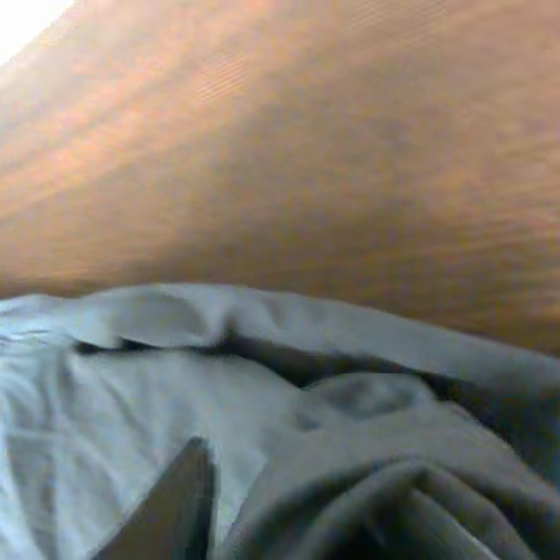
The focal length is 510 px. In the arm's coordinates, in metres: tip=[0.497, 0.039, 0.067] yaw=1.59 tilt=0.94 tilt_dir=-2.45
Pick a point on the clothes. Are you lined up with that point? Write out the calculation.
Clothes: pixel (31, 406)
Spot straight below the gripper: (404, 444)
Offset right in the picture ≈ -0.191 m
Offset up in the picture ≈ 0.009 m
Picture right, in the arm's axes = (cos(yaw), sin(yaw)) = (cos(1.59), sin(1.59)) = (-0.019, 1.000)
Picture up, in the arm's axes = (-sin(yaw), cos(yaw)) = (-1.000, -0.019)
Move = offset right · picture right + offset up · picture up = -0.191 · (-0.019, 1.000) + 0.009 · (-1.000, -0.019) = (-0.005, -0.191) m
New position = tip + move = (0.497, 0.039) + (-0.005, -0.191) = (0.492, -0.152) m
Length of the move = √((-0.005)² + (-0.191)²) = 0.191 m
Lined up (within 0.02 m)? 0.191 ≥ 0.02, so no
